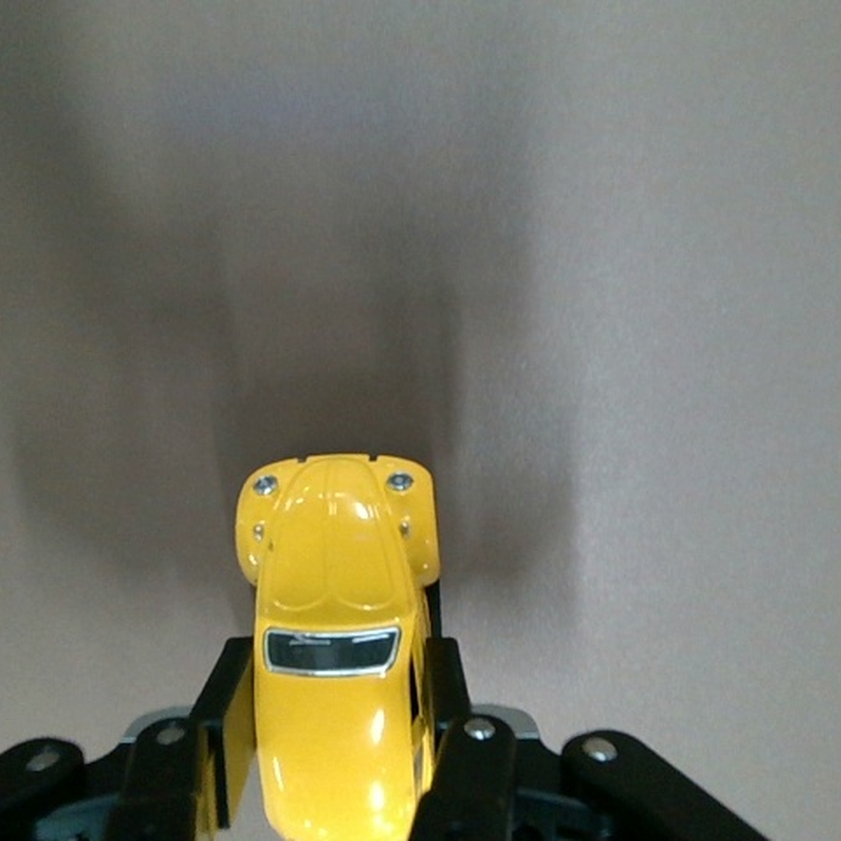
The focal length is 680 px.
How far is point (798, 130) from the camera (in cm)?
15.2
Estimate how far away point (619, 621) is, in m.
0.17
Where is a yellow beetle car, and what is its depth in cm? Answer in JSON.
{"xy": [335, 530], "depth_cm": 13.7}
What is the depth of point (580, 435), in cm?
16.4
